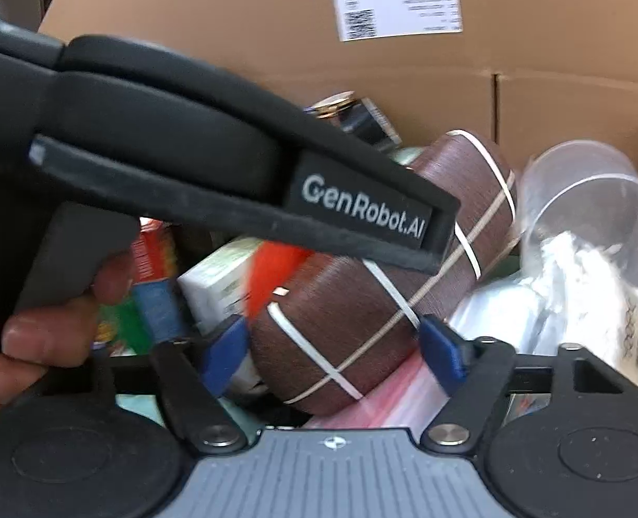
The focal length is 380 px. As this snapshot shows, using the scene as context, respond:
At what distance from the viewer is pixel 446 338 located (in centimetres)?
10.5

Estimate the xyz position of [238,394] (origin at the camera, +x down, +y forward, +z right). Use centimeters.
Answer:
(7.1, 19.0, -4.2)

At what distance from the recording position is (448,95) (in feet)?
0.734

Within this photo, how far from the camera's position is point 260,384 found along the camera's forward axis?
182 mm

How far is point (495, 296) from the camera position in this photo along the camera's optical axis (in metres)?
0.164

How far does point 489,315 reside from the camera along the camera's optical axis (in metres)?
0.158

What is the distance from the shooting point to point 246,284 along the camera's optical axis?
161 millimetres

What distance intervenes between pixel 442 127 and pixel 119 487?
255mm

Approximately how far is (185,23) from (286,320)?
285mm

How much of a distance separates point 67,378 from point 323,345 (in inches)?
3.53

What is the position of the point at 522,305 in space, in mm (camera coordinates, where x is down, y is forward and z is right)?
(22, 154, 89)

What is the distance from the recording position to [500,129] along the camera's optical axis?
0.724 ft

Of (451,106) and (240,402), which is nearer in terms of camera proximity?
(240,402)

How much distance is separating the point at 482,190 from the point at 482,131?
90 mm

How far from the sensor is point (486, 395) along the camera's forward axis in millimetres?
70

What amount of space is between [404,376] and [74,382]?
12.0cm

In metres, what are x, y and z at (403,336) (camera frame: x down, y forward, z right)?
(0.031, 0.151, 0.034)

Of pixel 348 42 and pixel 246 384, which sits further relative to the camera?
pixel 348 42

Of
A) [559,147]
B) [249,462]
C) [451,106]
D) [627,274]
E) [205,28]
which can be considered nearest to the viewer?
[249,462]

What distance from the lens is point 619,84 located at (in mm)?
165

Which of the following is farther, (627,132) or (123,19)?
(123,19)

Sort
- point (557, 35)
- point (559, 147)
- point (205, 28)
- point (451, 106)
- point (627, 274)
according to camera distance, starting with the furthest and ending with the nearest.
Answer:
point (205, 28) > point (451, 106) > point (559, 147) > point (557, 35) > point (627, 274)

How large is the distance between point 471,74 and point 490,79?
1.2cm
